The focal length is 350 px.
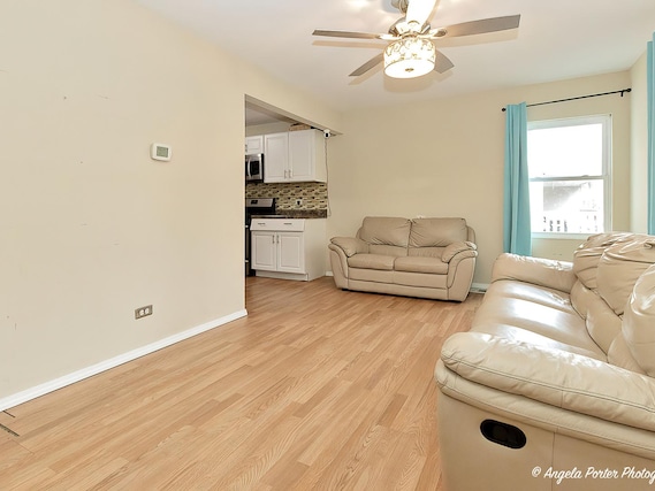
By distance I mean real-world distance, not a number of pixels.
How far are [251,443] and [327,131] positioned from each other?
4.59 meters

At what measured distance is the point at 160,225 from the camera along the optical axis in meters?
2.73

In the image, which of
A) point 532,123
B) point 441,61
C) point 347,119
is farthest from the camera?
point 347,119

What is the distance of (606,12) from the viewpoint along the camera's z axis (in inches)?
106

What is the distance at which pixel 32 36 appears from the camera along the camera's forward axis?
1997 millimetres

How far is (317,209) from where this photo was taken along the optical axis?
18.6 ft

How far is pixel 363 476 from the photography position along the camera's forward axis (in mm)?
1367

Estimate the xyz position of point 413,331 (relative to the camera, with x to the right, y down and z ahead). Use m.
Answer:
(0.75, 0.76, 3.04)

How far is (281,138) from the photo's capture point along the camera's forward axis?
554 cm

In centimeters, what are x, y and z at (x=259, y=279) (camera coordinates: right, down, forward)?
(-106, 54, 547)

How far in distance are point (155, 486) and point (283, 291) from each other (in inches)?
132

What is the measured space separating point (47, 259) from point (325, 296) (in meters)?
2.86

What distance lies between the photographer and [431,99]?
4801 millimetres

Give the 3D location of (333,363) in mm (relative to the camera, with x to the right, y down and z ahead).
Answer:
(40, 810, 2386)

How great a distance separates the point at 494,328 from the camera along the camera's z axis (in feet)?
5.39

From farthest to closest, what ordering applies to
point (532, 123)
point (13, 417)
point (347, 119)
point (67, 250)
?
point (347, 119) → point (532, 123) → point (67, 250) → point (13, 417)

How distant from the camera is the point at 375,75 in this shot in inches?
156

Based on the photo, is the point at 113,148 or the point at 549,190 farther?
the point at 549,190

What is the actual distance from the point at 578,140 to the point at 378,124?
2.55 metres

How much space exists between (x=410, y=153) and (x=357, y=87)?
1240 millimetres

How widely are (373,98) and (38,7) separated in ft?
12.0

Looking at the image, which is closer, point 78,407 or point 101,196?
point 78,407

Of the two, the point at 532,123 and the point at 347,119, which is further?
the point at 347,119
